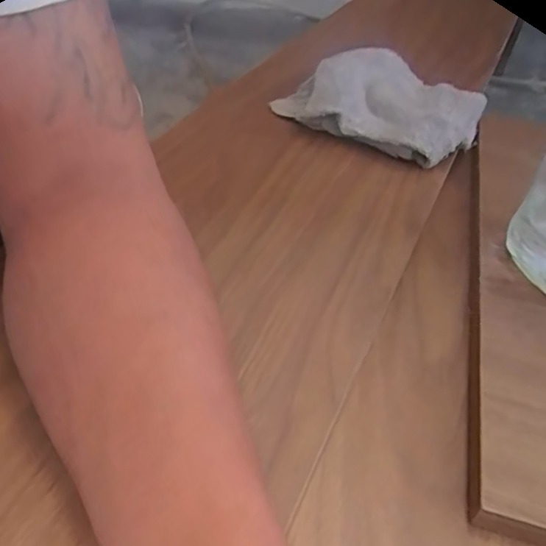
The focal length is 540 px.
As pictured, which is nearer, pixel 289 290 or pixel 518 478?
pixel 518 478

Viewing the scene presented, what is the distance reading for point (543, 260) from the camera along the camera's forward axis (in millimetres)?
350

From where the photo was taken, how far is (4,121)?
0.243 metres

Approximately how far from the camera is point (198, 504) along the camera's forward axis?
18.0cm

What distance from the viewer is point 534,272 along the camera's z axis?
35.8cm

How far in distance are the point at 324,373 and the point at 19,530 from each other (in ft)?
0.526

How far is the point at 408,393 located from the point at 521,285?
115 millimetres

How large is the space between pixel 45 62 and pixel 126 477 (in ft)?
0.576

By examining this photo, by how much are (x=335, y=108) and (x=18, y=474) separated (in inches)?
13.69

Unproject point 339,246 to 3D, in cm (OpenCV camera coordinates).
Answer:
(4.6, -1.9, 37.3)

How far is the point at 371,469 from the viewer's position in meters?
0.277

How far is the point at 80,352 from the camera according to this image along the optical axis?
0.217 m

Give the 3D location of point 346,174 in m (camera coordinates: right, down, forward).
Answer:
(0.060, -0.080, 0.439)

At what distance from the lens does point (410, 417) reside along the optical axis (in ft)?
0.979

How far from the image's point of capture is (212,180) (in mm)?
420

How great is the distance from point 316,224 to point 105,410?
0.225 m

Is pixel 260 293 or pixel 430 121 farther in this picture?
pixel 430 121

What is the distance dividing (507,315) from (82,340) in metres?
0.257

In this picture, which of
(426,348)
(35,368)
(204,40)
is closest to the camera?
(35,368)

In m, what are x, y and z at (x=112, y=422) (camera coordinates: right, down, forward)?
(-0.060, 0.056, 0.201)

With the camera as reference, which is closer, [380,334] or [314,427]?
[314,427]

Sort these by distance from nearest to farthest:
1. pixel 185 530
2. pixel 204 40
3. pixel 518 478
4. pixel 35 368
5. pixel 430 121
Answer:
pixel 185 530
pixel 35 368
pixel 518 478
pixel 430 121
pixel 204 40

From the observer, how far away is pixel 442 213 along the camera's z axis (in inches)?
17.59
